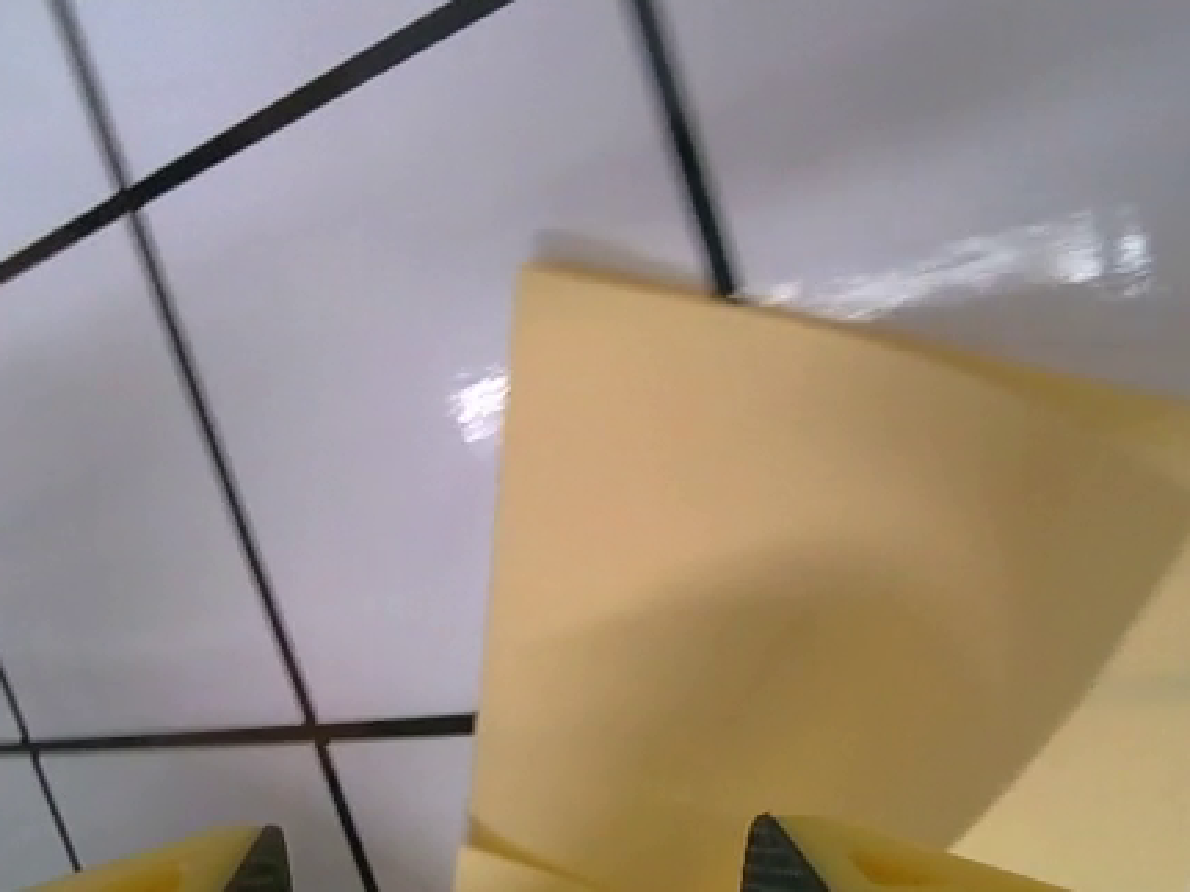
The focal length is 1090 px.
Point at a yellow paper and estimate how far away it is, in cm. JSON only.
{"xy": [815, 573], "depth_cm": 13.8}
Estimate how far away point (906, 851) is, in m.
0.081
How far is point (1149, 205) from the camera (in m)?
0.108
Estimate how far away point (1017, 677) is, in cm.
12.7
